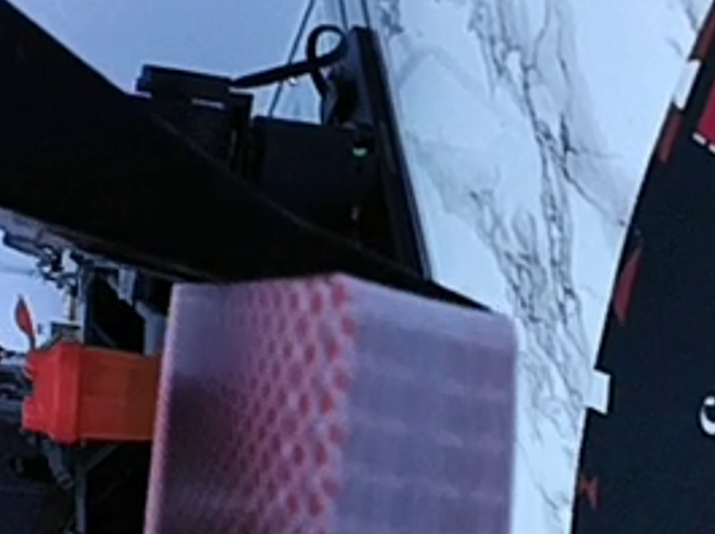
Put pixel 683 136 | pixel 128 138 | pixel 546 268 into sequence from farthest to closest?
pixel 546 268 → pixel 683 136 → pixel 128 138

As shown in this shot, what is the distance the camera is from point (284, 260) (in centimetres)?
10.5

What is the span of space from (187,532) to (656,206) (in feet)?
0.618

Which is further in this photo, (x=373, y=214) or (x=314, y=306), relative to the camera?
(x=373, y=214)

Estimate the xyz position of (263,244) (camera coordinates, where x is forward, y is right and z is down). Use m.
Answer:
(0.105, -0.011, -0.003)

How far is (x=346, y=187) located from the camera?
45.6 cm

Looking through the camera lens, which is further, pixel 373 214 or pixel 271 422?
pixel 373 214

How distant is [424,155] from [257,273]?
328mm

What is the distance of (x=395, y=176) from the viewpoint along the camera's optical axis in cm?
45.0

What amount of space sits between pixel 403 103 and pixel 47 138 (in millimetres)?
373

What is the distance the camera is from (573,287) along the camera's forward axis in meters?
0.295

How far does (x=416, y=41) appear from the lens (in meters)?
0.449

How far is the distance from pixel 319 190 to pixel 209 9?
0.269 metres

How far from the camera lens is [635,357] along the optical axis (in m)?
0.257

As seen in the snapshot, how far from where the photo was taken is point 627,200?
269mm

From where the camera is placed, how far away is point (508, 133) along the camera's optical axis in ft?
1.134

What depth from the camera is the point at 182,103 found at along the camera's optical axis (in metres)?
0.407

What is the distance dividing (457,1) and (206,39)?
0.327 metres

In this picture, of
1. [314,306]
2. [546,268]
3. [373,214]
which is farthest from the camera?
[373,214]

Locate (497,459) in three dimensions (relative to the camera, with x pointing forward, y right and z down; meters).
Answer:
(0.069, 0.010, 0.015)

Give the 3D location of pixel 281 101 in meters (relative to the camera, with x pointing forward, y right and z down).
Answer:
(0.633, -0.053, -0.113)

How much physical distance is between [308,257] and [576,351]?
0.654ft

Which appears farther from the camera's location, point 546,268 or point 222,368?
point 546,268
